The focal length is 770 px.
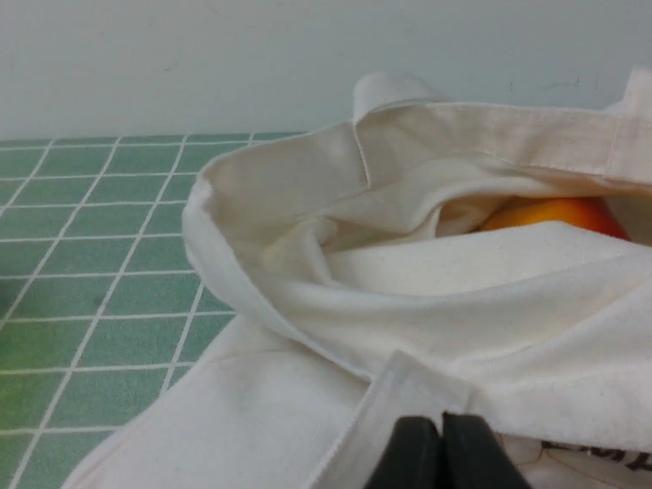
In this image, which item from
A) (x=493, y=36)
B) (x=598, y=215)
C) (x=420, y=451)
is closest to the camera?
(x=420, y=451)

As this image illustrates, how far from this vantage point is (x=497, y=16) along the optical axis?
0.538 meters

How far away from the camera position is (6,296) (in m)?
0.447

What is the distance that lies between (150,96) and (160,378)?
0.937ft

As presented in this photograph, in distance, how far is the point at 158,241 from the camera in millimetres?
479

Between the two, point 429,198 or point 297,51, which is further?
point 297,51

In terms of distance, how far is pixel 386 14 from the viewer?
1.785 ft

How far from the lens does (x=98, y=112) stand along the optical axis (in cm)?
61.1

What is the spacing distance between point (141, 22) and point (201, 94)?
0.063m

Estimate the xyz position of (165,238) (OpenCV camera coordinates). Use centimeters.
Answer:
(-9.6, -0.4, 48.2)

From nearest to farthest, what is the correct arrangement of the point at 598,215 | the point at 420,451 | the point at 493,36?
1. the point at 420,451
2. the point at 598,215
3. the point at 493,36

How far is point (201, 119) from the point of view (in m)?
0.606

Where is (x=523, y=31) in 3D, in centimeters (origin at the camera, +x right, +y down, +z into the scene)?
(14.0, -15.1, 54.2)

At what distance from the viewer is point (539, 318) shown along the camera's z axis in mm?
262

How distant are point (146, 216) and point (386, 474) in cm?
43.3

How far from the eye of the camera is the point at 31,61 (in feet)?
1.935

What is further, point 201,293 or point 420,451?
point 201,293

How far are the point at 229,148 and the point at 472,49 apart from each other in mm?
190

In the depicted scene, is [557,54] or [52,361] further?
[557,54]

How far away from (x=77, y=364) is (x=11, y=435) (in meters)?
0.047

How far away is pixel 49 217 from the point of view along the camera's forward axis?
0.515 meters

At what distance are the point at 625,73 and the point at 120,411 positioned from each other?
417 mm

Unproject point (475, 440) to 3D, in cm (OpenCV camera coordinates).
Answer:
(2.0, 2.7, 10.2)
